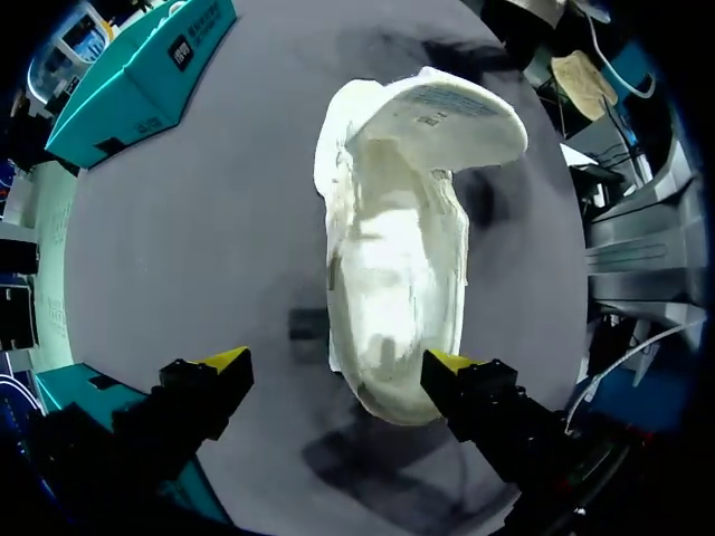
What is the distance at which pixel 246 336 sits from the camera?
0.21 m

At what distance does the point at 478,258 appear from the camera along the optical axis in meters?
0.22

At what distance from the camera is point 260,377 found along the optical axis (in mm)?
209

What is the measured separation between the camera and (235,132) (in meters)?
0.23

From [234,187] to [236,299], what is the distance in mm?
120

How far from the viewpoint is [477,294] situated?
22.0cm

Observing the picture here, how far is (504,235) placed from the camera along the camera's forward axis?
22.5 centimetres

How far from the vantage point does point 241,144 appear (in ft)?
0.74

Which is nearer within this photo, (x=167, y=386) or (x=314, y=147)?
(x=167, y=386)

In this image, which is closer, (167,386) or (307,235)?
(167,386)

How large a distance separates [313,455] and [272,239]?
0.24 m

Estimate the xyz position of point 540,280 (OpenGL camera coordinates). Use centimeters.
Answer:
(23.7, -1.7, -22.3)

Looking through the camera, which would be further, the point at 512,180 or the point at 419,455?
the point at 512,180

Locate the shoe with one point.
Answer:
[398, 252]

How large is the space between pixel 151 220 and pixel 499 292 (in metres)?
0.43

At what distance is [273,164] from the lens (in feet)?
0.74

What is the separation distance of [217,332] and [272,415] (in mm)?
106

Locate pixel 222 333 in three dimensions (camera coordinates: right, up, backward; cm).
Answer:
(-13.0, -6.8, -21.2)
